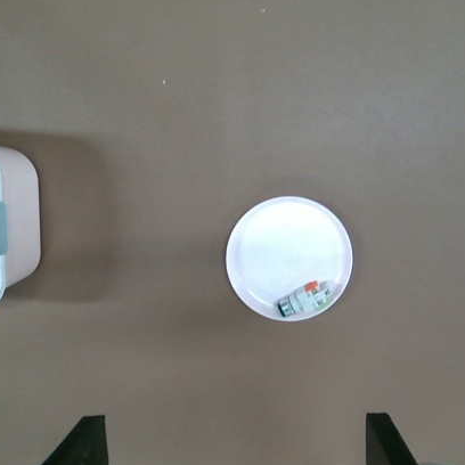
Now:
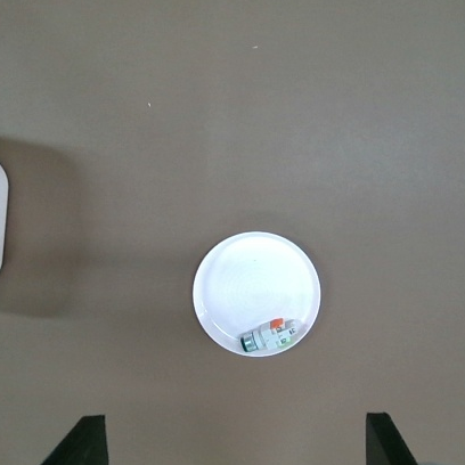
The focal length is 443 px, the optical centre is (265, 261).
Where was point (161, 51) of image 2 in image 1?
[170, 26]
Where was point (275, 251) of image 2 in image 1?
[303, 214]
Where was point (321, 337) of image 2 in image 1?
[357, 296]
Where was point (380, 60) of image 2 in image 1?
[392, 8]
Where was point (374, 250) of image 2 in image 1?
[402, 203]
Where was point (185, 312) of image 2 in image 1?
[220, 283]
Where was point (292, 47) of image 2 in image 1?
[301, 5]
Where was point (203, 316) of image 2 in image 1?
[238, 285]
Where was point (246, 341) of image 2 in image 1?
[283, 306]
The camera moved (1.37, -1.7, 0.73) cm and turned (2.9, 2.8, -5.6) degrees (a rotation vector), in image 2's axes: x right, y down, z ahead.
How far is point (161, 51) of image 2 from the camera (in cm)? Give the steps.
In image 1: (170, 26)
Lens distortion: small
Corrected for the turn = (170, 26) rotated by (-2.9, -2.8, 5.6) degrees = (172, 43)
Parallax in x = 172 − 161 = 11 px
Pixels from centre = 172 − 265 = -93 px
Depth = (focal length × move right − pixels from centre × move ahead) ÷ parallax = (443 × 1.37 − (-93) × 0.73) ÷ 11 = (606.91 − (-67.89)) ÷ 11 = 674.8 ÷ 11 = 61.3 cm
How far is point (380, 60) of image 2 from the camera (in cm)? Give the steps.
In image 1: (392, 8)
Lens distortion: small
Corrected for the turn = (392, 8) rotated by (-2.9, -2.8, 5.6) degrees = (388, 52)
Parallax in x = 388 − 380 = 8 px, too small to triangulate
Depth by eye ≈ 60.6 cm
